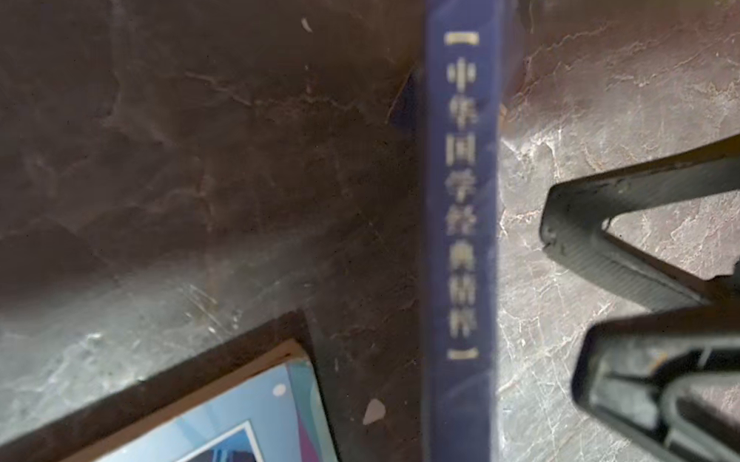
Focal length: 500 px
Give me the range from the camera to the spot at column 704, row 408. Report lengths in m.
0.072
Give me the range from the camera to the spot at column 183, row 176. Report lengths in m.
0.141
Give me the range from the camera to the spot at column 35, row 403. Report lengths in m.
0.136
